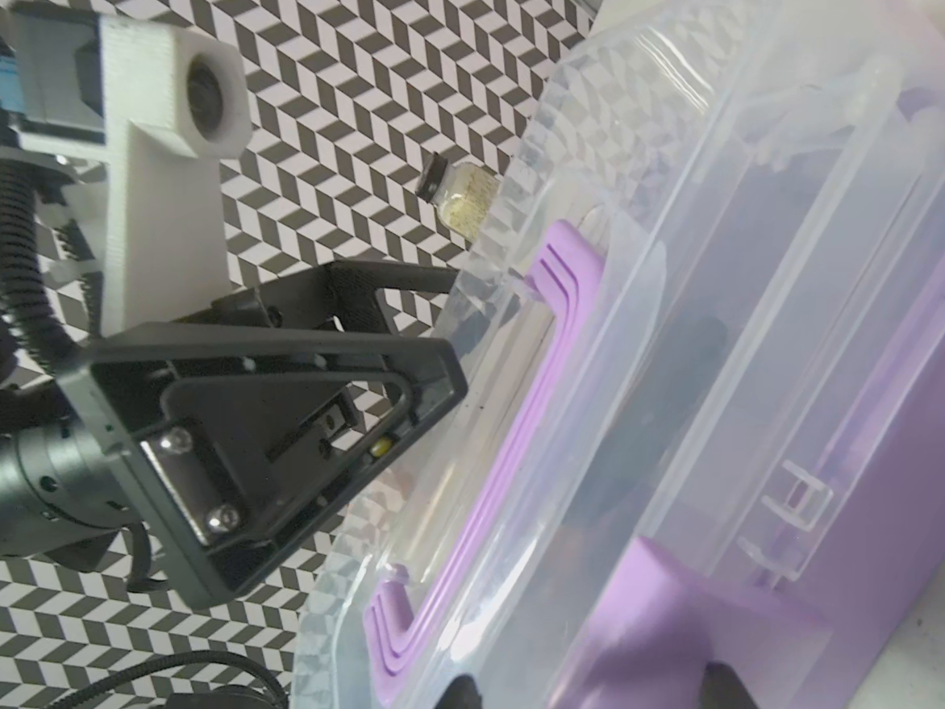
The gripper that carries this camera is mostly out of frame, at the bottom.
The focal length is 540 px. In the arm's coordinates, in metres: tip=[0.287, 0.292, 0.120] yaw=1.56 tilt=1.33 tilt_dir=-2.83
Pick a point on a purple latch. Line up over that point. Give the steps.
Purple latch: pixel (632, 662)
Where the gripper would land: (561, 693)
Offset right in the image: about 0.014 m
Offset up in the image: about 0.002 m
Image right, in the arm's axes = (cos(yaw), sin(yaw)) = (cos(1.56), sin(1.56)) = (0.011, 1.000)
Image up, in the arm's axes = (-sin(yaw), cos(yaw)) = (-1.000, 0.011)
Move = offset right * image right + offset up * image up = 0.014 * (0.011, 1.000) + 0.002 * (-1.000, 0.011) = (-0.002, 0.014) m
Goal = tip + move = (0.287, 0.292) + (-0.002, 0.014) = (0.285, 0.306) m
Distance to move = sqrt((-0.002)^2 + 0.014^2) = 0.014 m
Lined up already (within 0.02 m)? 0.014 < 0.02, so yes
